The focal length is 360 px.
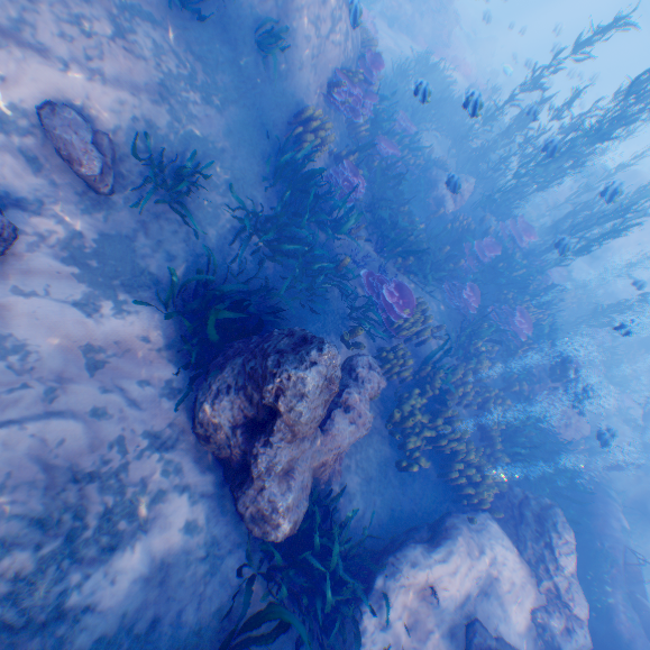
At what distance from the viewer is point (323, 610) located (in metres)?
5.20

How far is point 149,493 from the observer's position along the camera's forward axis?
442 centimetres

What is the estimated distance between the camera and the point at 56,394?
423 centimetres

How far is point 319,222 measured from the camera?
8.34 metres

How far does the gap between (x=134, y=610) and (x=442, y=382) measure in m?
6.81

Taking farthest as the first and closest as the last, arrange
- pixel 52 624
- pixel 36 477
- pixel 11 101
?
pixel 11 101 > pixel 36 477 > pixel 52 624

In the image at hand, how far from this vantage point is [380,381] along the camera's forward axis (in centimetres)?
662

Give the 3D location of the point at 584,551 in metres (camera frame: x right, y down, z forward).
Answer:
(6.68, 5.83, 9.22)

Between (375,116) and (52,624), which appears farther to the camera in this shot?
(375,116)

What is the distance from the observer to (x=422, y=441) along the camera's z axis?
26.2ft

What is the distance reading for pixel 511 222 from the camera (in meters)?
13.4

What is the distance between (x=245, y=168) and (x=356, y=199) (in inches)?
150

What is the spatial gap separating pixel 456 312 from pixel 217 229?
7945mm

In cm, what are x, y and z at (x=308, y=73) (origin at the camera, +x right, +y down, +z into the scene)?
(-41, -623, 882)

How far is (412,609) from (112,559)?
474 centimetres

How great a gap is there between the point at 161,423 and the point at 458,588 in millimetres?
5683

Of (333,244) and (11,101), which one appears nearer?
(11,101)

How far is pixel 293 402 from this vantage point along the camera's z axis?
444 centimetres

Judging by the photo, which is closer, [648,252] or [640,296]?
[640,296]

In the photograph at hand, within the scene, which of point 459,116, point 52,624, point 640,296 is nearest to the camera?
point 52,624

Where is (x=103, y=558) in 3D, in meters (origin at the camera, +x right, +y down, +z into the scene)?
(-2.29, 2.42, 3.79)

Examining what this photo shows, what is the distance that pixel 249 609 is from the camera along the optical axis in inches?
184

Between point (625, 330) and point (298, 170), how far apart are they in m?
8.26
